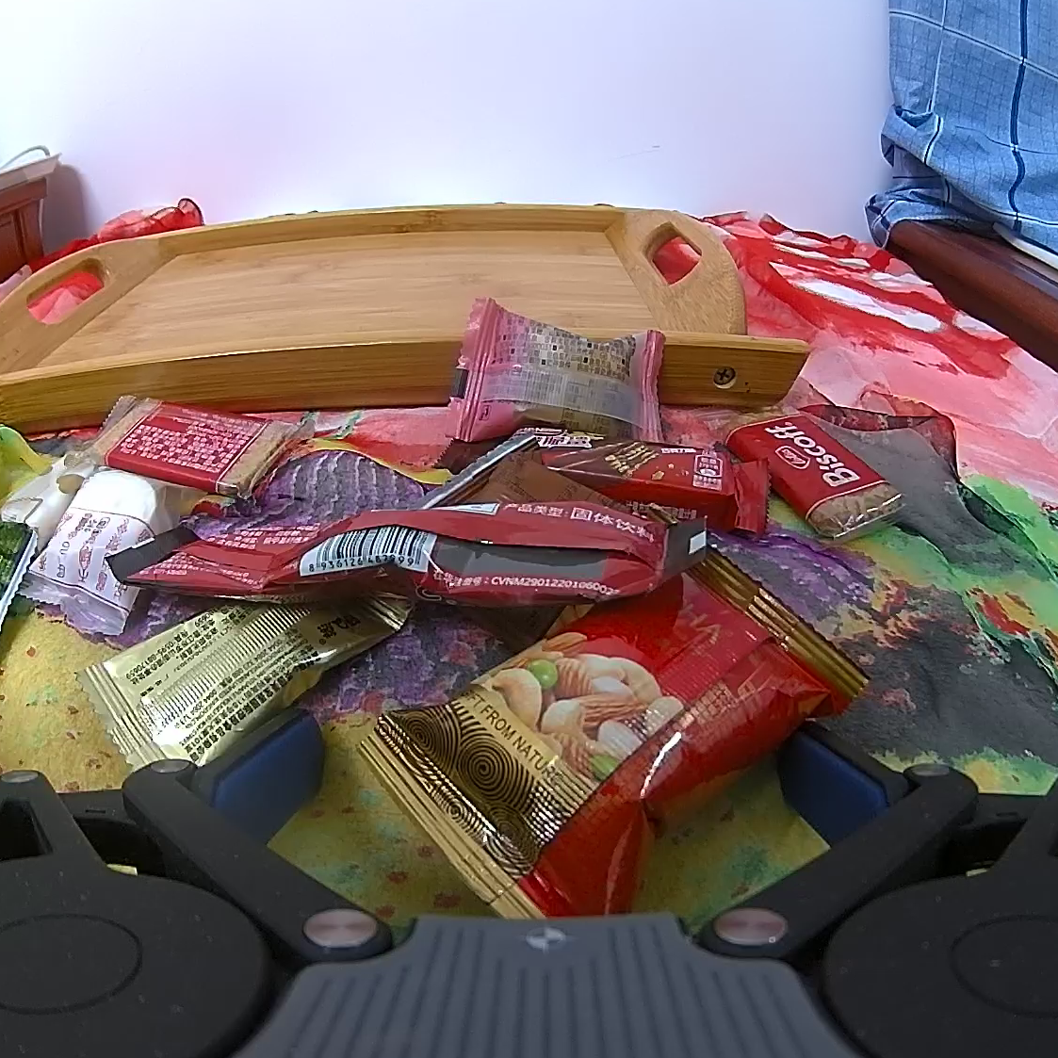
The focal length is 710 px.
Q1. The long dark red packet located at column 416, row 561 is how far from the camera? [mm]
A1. approximately 140 mm

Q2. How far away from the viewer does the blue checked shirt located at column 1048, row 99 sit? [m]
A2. approximately 0.486 m

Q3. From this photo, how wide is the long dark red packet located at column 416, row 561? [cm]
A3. approximately 1.8 cm

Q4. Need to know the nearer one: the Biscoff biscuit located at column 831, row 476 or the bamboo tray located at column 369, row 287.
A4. the Biscoff biscuit

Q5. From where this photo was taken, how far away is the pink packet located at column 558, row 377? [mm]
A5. approximately 207 mm

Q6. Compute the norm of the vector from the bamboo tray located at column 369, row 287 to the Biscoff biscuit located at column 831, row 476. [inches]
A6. approximately 9.2 in

